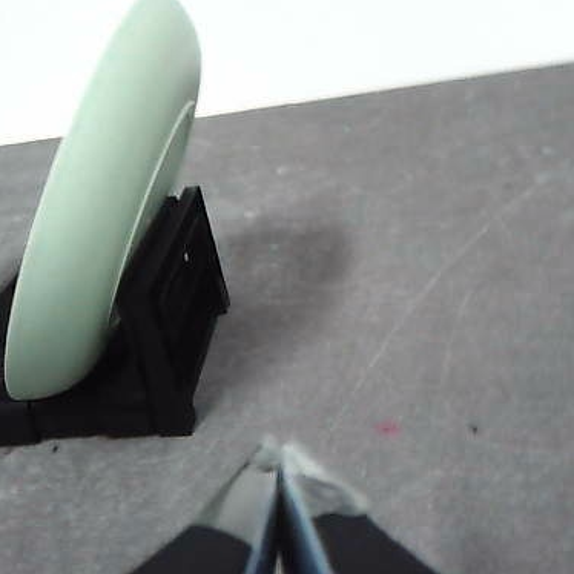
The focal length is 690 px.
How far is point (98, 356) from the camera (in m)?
0.311
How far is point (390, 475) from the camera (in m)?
0.285
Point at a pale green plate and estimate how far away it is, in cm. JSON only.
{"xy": [112, 172], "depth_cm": 24.7}
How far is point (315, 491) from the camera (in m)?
0.108
